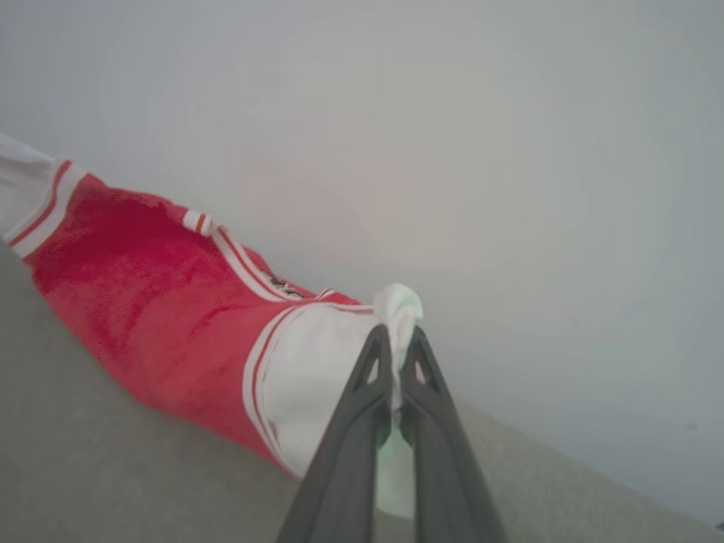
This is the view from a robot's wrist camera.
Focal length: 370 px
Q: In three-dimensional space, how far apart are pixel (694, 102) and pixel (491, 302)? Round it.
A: A string stretched from pixel (694, 102) to pixel (491, 302) would measure 9 inches.
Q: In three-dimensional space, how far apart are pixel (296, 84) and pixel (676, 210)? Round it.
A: A string stretched from pixel (296, 84) to pixel (676, 210) would measure 13 inches.
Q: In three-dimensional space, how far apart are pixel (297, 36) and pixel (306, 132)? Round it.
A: A string stretched from pixel (297, 36) to pixel (306, 132) would measure 3 inches.
